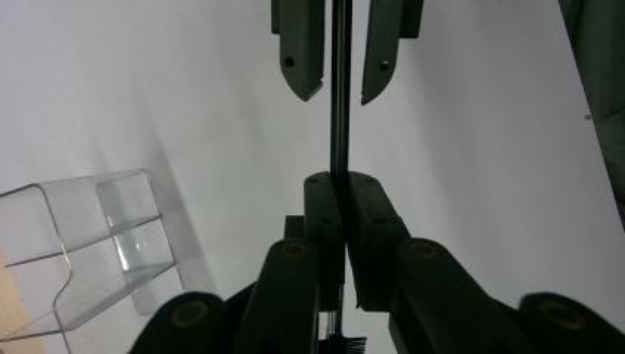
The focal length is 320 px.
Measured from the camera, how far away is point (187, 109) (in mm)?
249

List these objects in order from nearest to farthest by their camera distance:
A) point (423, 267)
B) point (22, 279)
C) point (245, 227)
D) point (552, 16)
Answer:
point (423, 267) < point (552, 16) < point (245, 227) < point (22, 279)

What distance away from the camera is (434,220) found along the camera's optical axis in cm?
22.1

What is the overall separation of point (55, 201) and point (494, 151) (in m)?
0.27

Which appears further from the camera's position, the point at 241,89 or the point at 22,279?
the point at 22,279

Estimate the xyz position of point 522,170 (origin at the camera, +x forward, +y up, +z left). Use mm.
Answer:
(205, 5, -135)

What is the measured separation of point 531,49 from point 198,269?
0.942ft

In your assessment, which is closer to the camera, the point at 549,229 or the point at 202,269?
the point at 549,229

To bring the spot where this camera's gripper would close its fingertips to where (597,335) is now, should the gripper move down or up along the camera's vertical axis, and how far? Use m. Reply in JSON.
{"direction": "down", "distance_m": 0.017}

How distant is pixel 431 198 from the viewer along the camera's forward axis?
220mm

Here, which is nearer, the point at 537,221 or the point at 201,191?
the point at 537,221

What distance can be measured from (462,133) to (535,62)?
0.06m

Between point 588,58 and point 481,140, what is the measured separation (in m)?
0.07

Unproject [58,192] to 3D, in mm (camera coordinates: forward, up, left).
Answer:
(188, -9, 151)

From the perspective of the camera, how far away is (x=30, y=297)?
31.0cm

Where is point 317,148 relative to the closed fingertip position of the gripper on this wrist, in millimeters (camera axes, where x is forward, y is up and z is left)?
(118, 28, 6)

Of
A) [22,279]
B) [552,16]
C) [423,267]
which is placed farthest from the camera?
[22,279]

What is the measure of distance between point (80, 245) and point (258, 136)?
132mm

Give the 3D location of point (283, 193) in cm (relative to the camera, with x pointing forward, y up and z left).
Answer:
(24.2, -1.2, 2.2)

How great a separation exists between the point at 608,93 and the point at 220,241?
0.918 feet

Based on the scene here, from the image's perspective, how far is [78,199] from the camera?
7.81 inches

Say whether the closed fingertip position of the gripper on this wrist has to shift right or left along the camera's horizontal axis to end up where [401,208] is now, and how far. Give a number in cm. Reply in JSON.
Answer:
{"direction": "right", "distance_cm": 5.3}

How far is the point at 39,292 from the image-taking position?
307 mm

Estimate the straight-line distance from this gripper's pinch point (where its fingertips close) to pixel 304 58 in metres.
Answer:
0.05

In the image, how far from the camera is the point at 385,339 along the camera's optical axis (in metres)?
0.24

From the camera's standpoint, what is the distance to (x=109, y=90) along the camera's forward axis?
0.26 m

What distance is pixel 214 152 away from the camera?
9.81 inches
